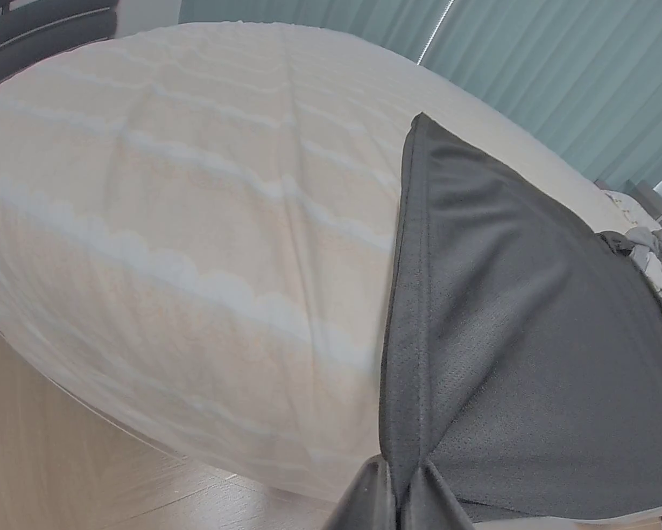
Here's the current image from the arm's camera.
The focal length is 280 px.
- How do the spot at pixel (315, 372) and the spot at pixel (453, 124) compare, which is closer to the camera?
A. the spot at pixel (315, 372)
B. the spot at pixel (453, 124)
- A. the spot at pixel (315, 372)
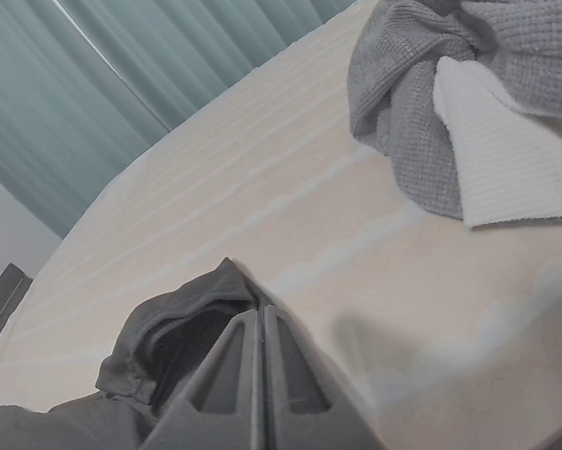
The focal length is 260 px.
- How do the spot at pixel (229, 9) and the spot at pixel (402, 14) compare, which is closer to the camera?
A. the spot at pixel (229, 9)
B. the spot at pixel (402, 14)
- B. the spot at pixel (402, 14)
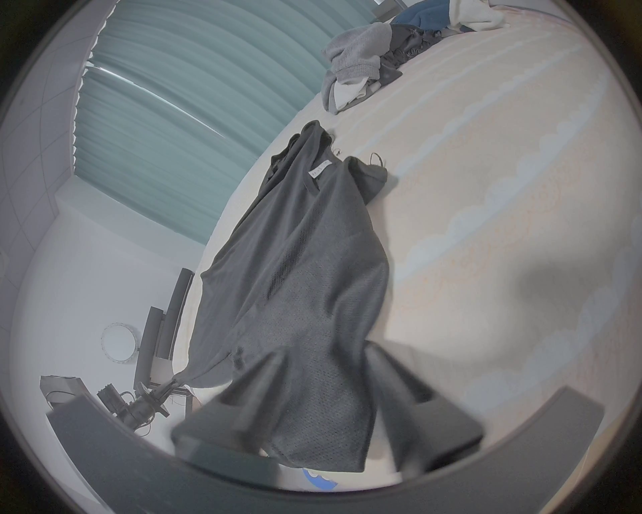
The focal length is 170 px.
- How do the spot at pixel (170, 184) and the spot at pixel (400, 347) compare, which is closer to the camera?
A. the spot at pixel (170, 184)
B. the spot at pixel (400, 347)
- B. the spot at pixel (400, 347)
